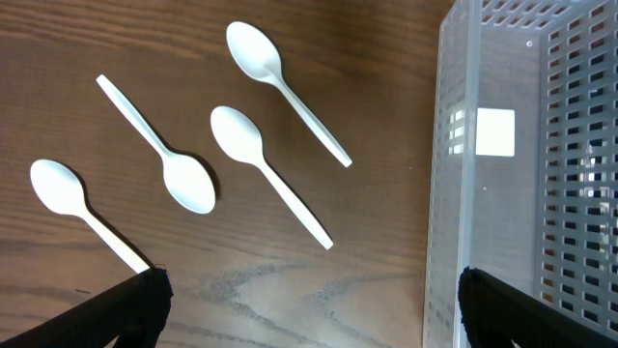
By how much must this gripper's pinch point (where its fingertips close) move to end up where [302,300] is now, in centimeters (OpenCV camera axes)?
(-0.7, 8.3, 19.6)

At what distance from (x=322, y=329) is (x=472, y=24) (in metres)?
0.279

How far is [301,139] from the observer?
11.69 inches

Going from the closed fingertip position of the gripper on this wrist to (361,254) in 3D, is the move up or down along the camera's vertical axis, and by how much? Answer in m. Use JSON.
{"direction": "down", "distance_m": 0.041}

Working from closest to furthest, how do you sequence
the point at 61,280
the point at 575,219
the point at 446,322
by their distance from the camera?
the point at 446,322 → the point at 575,219 → the point at 61,280

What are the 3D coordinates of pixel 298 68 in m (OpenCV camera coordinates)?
(-0.012, -0.102, 0.300)

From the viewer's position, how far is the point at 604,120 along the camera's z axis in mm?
241

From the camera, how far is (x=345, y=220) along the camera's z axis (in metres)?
0.295

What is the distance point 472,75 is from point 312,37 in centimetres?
15.4

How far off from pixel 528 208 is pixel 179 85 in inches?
13.93

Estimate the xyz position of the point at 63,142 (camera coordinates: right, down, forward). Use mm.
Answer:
(-233, -30, 291)

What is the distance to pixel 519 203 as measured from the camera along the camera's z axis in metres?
0.299

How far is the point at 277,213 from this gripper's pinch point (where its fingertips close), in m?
0.201

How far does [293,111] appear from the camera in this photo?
298 mm

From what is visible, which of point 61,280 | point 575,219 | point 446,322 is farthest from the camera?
point 61,280

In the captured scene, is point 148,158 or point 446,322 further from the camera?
point 148,158

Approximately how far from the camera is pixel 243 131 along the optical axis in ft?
0.965

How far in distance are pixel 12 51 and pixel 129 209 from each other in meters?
0.186

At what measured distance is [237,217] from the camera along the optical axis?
0.959 feet

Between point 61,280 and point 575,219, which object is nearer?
point 575,219

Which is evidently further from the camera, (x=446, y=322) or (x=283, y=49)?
(x=283, y=49)

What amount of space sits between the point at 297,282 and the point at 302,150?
0.123 meters

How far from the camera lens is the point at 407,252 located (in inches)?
11.63

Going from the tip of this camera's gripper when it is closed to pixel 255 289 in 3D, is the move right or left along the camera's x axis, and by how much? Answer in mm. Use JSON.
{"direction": "left", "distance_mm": 51}

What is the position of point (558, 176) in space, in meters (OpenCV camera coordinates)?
(0.222, 0.002, 0.279)

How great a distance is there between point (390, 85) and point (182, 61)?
0.656 ft

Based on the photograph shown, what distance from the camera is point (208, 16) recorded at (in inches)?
11.79
